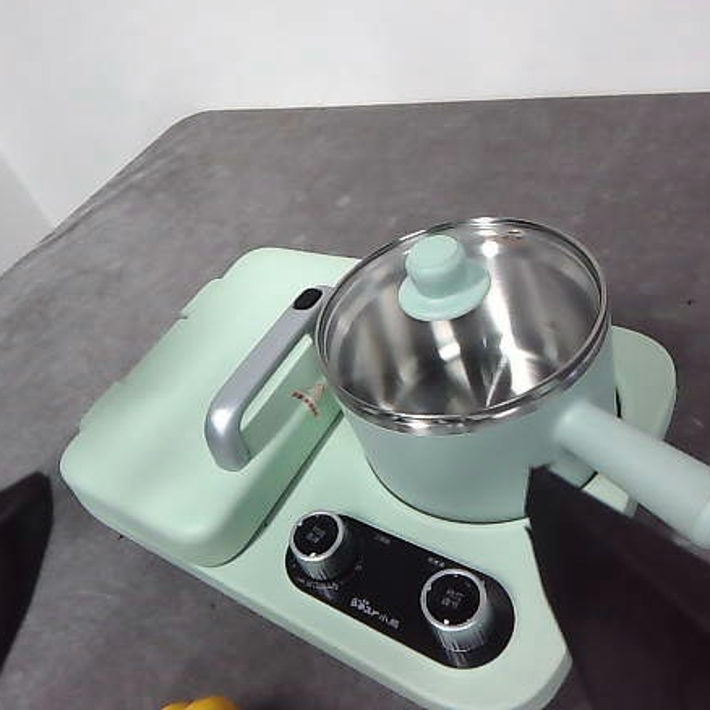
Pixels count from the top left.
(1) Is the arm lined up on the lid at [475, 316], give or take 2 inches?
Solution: no
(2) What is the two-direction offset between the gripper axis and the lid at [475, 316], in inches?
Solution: Move 3.9 inches right and 2.6 inches down.
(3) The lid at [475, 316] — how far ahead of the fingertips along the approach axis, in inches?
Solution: I'd say 10.1 inches.
